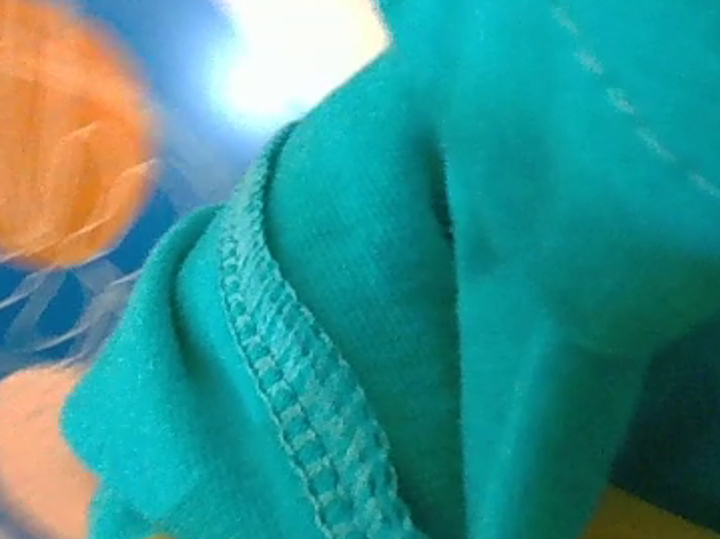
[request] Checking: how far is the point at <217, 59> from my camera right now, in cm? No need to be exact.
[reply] 40 centimetres
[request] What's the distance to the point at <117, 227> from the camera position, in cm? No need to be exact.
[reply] 46 centimetres
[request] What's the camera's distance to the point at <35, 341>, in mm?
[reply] 519 millimetres
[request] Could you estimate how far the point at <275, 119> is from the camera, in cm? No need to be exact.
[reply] 41 centimetres
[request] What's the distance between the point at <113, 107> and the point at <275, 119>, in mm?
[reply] 90 millimetres
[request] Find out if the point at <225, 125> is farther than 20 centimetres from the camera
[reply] yes
